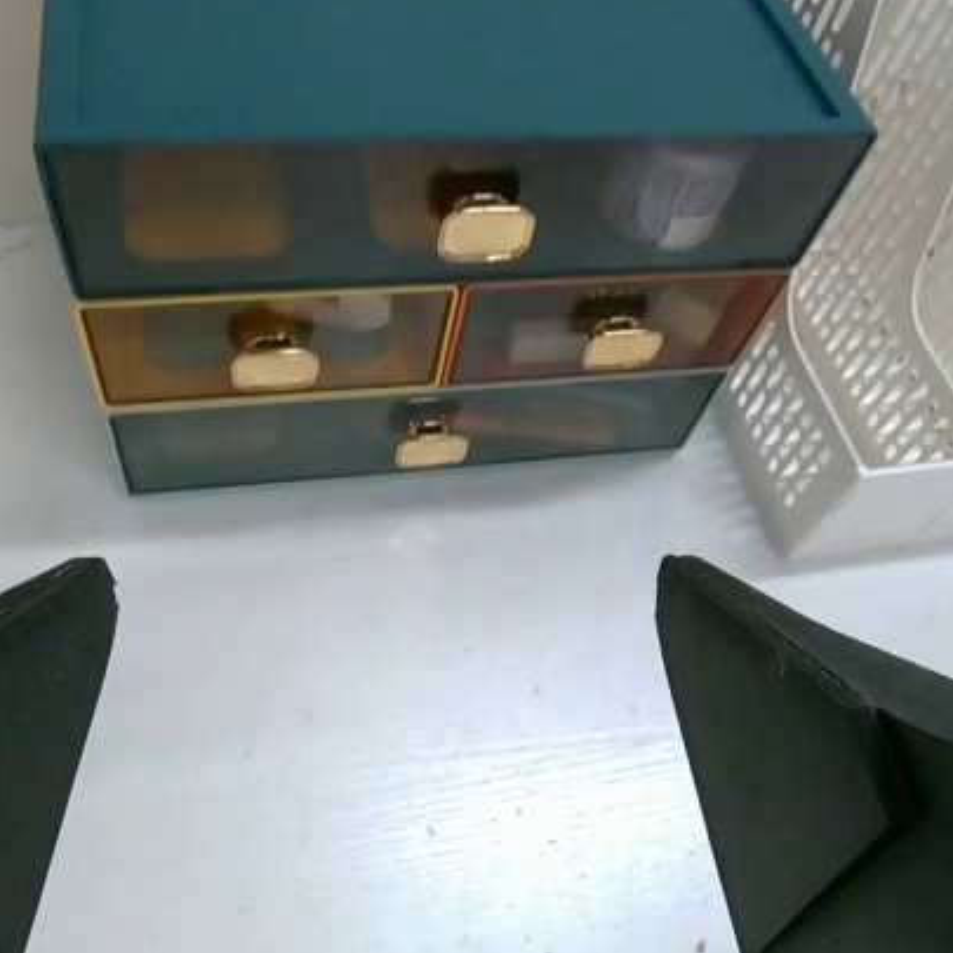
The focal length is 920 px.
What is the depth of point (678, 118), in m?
0.363
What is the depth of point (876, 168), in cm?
54.8
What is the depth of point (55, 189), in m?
0.329
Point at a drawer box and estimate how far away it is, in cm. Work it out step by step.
Pixel: (175, 450)
Edge pixels: (118, 454), (702, 407)
Span in pixels = sqrt((702 - 118)^2 + (454 - 407)^2) = 586 px
Real span ≈ 32.0 cm
Distance from the camera = focal length * real span / span in pixels = 920 * 32.0 / 586 = 50.2 cm
